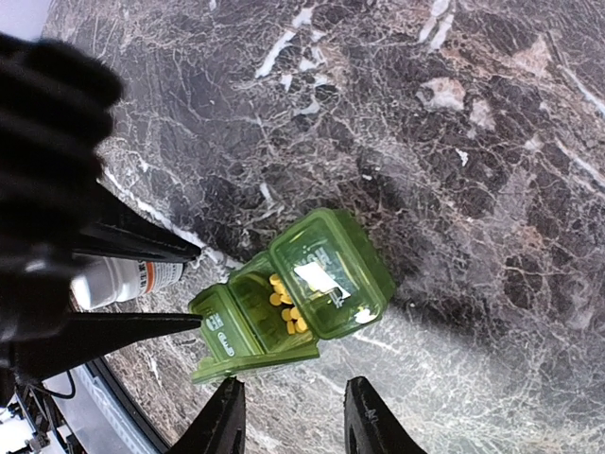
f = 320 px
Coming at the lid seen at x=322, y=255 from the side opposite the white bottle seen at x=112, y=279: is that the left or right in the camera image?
Right
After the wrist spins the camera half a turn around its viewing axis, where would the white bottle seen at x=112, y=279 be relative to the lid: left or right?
Right
